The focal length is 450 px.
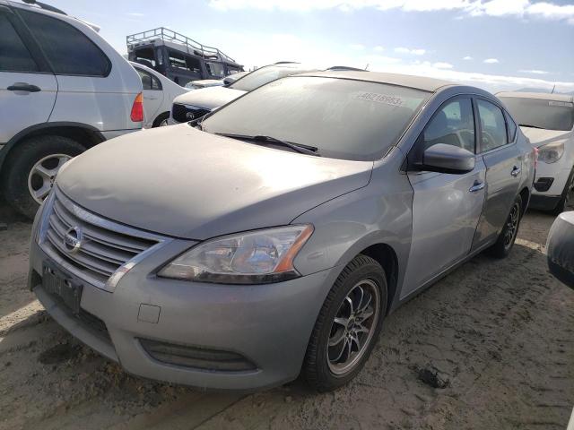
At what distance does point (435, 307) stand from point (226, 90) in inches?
177

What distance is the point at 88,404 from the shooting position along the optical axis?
210 centimetres

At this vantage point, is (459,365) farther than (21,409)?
Yes

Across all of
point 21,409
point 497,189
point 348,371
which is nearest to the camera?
point 21,409

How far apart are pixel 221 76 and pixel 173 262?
2078 cm

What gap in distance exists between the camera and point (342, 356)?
238 cm

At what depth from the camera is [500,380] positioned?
264 cm

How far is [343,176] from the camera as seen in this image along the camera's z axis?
223cm

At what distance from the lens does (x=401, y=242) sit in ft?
8.12

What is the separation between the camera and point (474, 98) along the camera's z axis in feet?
11.8

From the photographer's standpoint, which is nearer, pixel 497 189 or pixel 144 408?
pixel 144 408

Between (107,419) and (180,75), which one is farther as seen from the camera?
(180,75)

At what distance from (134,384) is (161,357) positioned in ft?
1.78

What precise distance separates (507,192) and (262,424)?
2.96m

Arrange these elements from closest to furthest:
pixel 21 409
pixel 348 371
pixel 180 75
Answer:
pixel 21 409 → pixel 348 371 → pixel 180 75

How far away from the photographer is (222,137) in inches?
112

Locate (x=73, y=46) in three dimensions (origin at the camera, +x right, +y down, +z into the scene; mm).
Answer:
(-1991, -1580, 4215)

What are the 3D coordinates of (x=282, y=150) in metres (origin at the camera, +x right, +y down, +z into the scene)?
(-0.03, -0.36, 2.56)

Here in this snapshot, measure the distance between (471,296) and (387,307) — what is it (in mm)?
1421

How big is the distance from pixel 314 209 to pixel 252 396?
1.03m

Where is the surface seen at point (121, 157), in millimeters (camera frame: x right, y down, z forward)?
(-889, -311, 2422)

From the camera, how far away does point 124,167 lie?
227cm

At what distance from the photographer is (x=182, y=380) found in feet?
6.00
